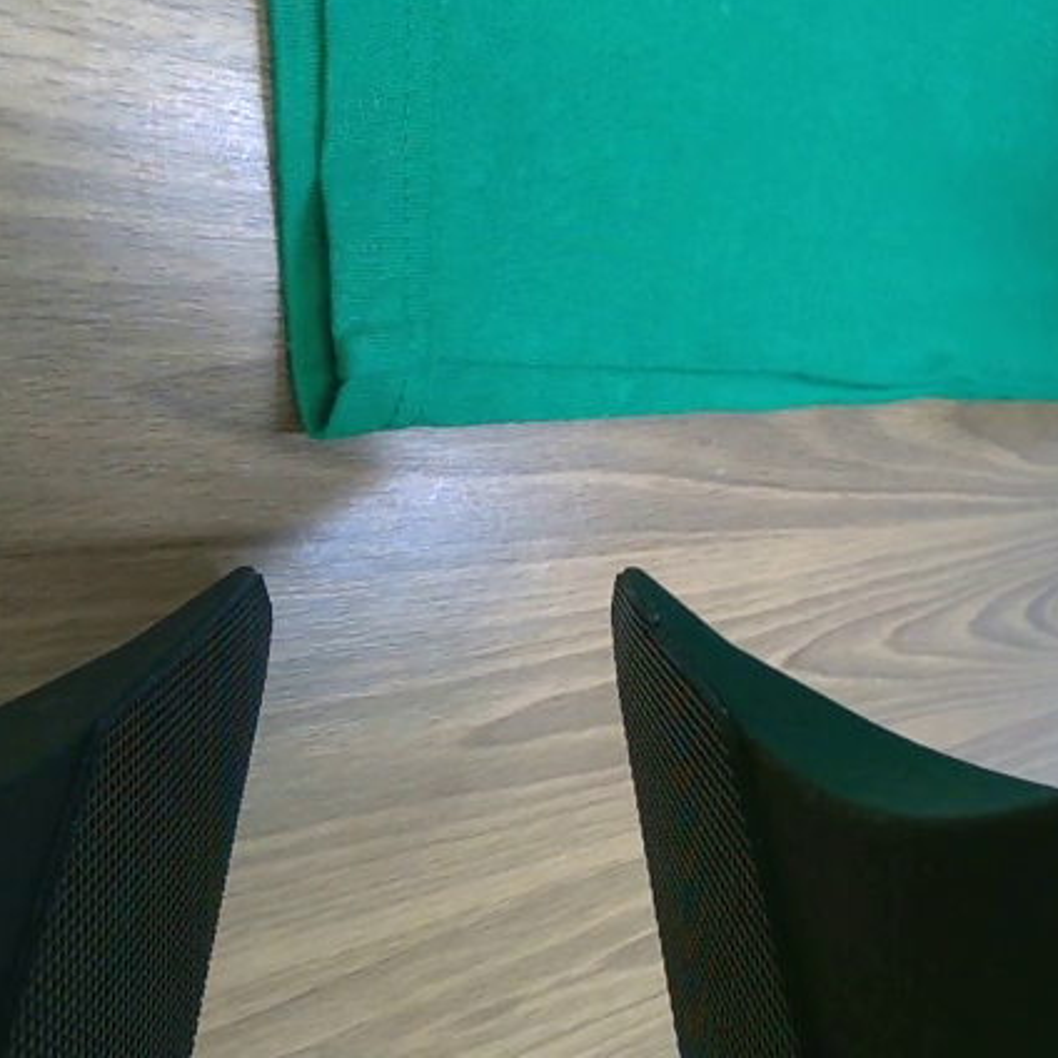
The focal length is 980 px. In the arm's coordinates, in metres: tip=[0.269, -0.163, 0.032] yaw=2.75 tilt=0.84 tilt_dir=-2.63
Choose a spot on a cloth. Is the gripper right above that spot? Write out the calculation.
Cloth: pixel (645, 135)
Going straight down, the gripper lands at: (354, 532)
Gap right in the picture ≈ 0.062 m
Gap up in the picture ≈ 0.068 m
Picture right, in the arm's axes = (cos(yaw), sin(yaw)) = (cos(2.75), sin(2.75)) = (-0.924, 0.382)
Picture up, in the arm's axes = (-sin(yaw), cos(yaw)) = (-0.382, -0.924)
Move = gap right · picture right + gap up · picture up = 0.062 · (-0.924, 0.382) + 0.068 · (-0.382, -0.924) = (-0.083, -0.039) m
Goal = tip + move = (0.269, -0.163) + (-0.083, -0.039) = (0.186, -0.202) m
Length of the move = √((-0.083)² + (-0.039)²) = 0.092 m
Lined up (within 0.02 m)? 0.092 ≥ 0.02, so no
